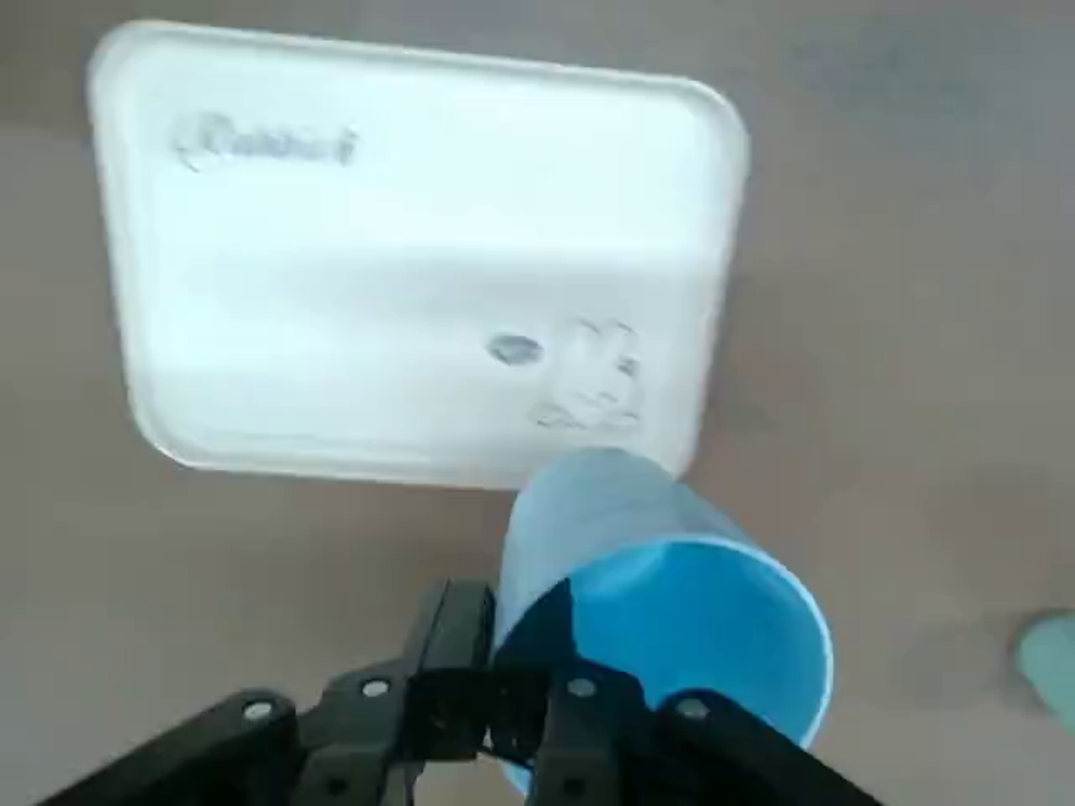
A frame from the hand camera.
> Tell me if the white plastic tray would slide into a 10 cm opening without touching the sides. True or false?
False.
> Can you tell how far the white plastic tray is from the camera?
Along the camera's viewing axis, the white plastic tray is 33.4 cm out.
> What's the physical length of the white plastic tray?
The estimated length of the white plastic tray is 31.8 cm.
